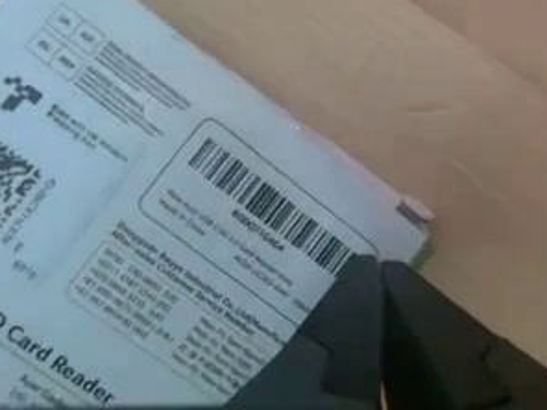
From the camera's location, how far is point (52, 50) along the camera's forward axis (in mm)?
108

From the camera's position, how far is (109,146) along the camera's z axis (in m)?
0.106

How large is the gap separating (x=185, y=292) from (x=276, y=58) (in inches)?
2.03

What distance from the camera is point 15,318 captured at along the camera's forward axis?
0.357ft

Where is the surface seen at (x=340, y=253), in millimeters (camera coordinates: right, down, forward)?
(12, 8, 103)

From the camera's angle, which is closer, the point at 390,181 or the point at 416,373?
the point at 416,373

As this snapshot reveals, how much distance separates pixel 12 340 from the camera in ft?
0.357

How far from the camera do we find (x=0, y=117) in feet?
0.354

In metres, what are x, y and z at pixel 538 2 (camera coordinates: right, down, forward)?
(0.049, -0.038, 0.105)

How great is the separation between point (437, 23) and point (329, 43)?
0.071 ft

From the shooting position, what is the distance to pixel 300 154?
0.340 ft

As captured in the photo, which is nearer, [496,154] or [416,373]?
[416,373]

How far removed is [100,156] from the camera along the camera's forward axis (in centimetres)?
10.6

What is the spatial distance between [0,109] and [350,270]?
66 millimetres

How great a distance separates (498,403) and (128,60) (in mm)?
82

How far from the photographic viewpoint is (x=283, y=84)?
0.124 m

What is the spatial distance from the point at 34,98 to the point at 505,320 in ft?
0.311

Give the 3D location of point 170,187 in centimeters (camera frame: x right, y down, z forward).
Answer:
(-1.7, -0.3, 10.5)

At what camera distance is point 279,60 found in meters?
0.124

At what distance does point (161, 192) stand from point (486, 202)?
60mm
